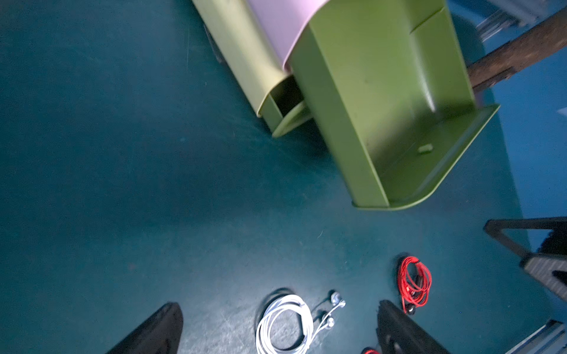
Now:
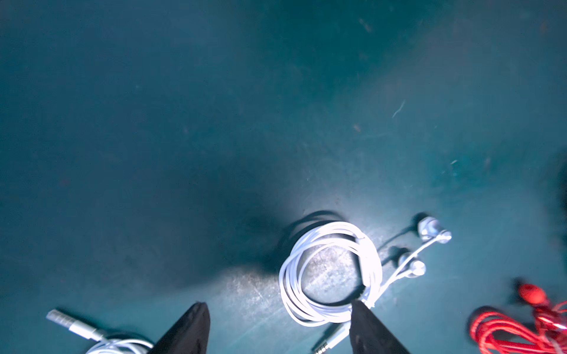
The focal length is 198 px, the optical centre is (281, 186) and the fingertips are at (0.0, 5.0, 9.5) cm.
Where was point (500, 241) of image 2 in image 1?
[370, 306]
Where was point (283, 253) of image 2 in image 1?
[259, 315]
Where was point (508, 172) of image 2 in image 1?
[369, 268]
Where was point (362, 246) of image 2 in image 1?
[303, 309]
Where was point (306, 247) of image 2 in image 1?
[273, 310]
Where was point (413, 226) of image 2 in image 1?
[328, 297]
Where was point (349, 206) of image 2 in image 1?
[296, 285]
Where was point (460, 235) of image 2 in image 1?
[350, 302]
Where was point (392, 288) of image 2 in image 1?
[319, 337]
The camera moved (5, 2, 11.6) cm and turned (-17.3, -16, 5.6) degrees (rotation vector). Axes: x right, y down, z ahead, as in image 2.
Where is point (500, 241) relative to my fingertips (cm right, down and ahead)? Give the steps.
Same point in image 1: (370, 306)
Lens distortion: small
Without the rotation = (370, 306) rotated by (17.3, 16, -5.6) degrees = (440, 237)
Disparity in x = 440 - 500 = -60 px
Pixels from centre = 440 - 281 = 159 px
Depth = (focal length * move right - pixels from centre * move ahead) / disparity = (198 * 5 - 159 * 11.6) / (-60) = (990 - 1844.4) / (-60) = -854.4 / (-60) = 14.2 cm
Right of the camera ~ 15.8 cm
Down from the camera ~ 3.7 cm
From the fingertips = (right, down, depth) - fingertips = (15.8, 3.7, 14.2) - (0.0, 5.0, 9.5) = (15.8, -1.3, 4.7) cm
Is that point where the fingertips would close? no
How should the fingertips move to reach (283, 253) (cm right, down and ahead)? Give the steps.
Same point in image 1: (259, 315)
Lens distortion: small
Without the rotation = (259, 315) rotated by (17.3, 16, -5.6) degrees = (323, 242)
Disparity in x = 323 - 283 = 40 px
Pixels from centre = 323 - 281 = 42 px
Depth = (focal length * move right - pixels from centre * move ahead) / disparity = (198 * 5 - 42 * 11.6) / 40 = (990 - 487.2) / 40 = 502.8 / 40 = 12.6 cm
Right of the camera ~ 0.2 cm
Down from the camera ~ 4.0 cm
From the fingertips = (right, down, depth) - fingertips = (0.2, 4.0, 12.6) - (0.0, 5.0, 9.5) = (0.2, -1.0, 3.1) cm
Is that point where the fingertips would close? no
